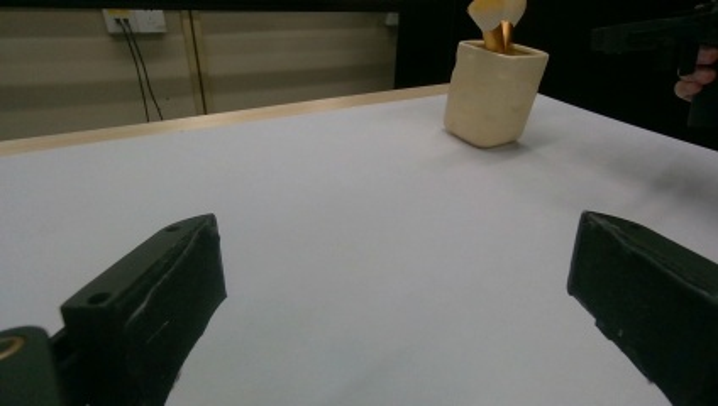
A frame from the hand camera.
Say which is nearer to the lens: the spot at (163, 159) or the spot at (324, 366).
The spot at (324, 366)
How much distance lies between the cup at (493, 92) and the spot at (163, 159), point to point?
About 35.3 cm
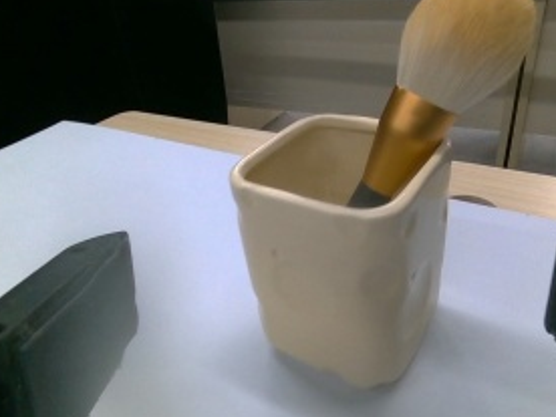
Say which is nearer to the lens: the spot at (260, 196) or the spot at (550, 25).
The spot at (260, 196)
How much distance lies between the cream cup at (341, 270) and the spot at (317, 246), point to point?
About 1.3 cm
